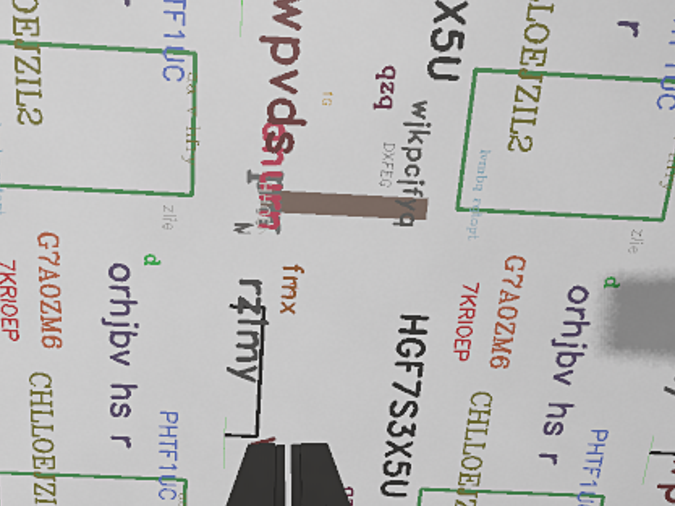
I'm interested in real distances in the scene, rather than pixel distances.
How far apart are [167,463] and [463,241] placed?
3.28 inches

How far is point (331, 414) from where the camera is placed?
21.2cm

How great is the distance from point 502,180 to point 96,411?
10.1 centimetres

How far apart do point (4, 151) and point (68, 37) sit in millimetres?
27

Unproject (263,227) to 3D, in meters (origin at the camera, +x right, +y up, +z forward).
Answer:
(-0.015, 0.005, 0.195)

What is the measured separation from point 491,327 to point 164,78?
3.41 inches

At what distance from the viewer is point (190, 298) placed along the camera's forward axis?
0.654 ft

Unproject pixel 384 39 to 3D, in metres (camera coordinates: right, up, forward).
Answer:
(0.009, 0.041, 0.182)

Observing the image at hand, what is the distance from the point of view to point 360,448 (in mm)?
216

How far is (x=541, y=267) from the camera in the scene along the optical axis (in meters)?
0.202

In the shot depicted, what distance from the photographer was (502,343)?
208 mm

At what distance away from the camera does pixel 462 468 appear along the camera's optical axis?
0.719 feet

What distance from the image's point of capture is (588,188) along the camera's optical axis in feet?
0.643

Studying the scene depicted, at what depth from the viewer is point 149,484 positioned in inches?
8.50
